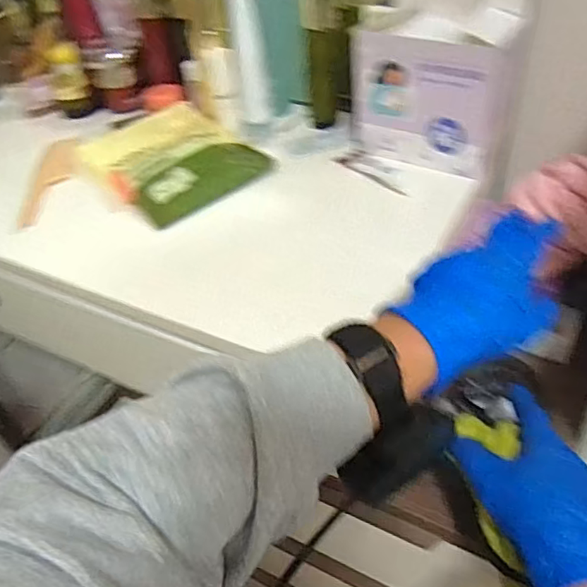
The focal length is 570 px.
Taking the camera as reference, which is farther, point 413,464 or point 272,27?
point 272,27

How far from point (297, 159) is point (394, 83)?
12.8cm

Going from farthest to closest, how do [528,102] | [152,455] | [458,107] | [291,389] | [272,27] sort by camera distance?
[272,27], [528,102], [458,107], [291,389], [152,455]

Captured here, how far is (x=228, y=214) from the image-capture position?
0.575 meters

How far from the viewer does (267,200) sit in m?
0.582

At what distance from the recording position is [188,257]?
21.58 inches

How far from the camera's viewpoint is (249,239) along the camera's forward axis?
555 mm

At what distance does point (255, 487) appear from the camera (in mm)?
265

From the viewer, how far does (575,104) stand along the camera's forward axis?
23.38 inches

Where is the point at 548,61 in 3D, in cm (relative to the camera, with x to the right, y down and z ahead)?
(26.1, -23.7, 58.6)

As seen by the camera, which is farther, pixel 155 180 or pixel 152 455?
pixel 155 180

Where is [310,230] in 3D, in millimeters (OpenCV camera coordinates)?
(16, -61, 557)

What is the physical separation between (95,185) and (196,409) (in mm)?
427

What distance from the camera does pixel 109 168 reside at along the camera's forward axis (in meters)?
0.637

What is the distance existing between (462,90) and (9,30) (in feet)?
2.193

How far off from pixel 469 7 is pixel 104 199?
41.5 cm

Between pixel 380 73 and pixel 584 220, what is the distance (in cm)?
24.2

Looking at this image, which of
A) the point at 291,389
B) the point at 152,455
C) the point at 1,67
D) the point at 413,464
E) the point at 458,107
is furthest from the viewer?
the point at 1,67

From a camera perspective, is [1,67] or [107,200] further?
[1,67]

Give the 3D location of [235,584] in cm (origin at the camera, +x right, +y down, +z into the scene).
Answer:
(-3.0, 15.0, 28.7)

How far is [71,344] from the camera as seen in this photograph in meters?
0.612

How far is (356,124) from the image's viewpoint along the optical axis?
631 millimetres

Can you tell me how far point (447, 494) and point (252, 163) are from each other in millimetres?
388
